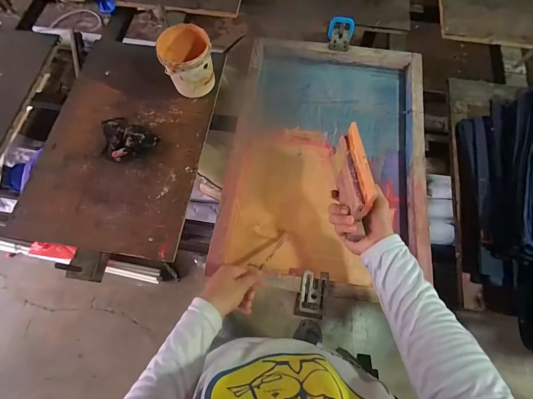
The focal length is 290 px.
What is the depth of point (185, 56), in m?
0.679
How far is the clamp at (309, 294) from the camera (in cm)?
55.8
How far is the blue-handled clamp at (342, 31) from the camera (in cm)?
80.5
